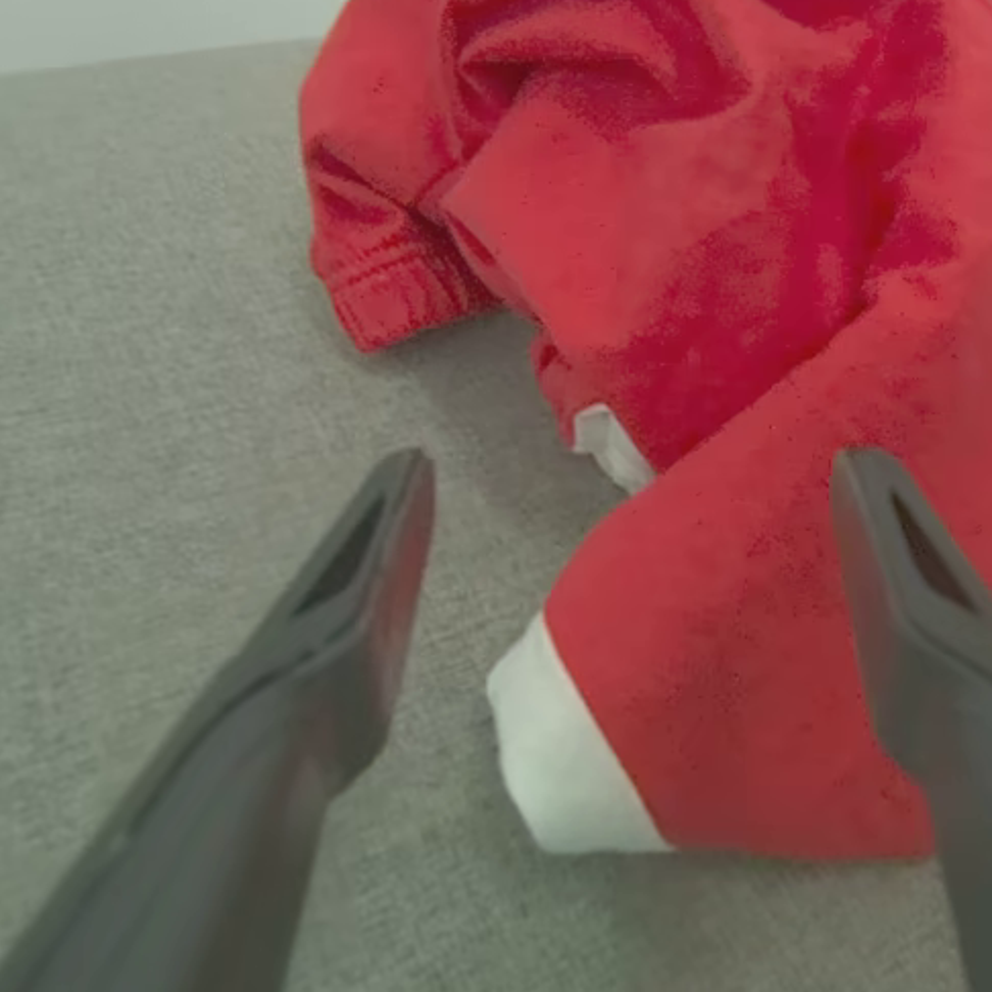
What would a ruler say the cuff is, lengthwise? about 0.029 m
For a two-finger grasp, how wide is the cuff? about 0.015 m
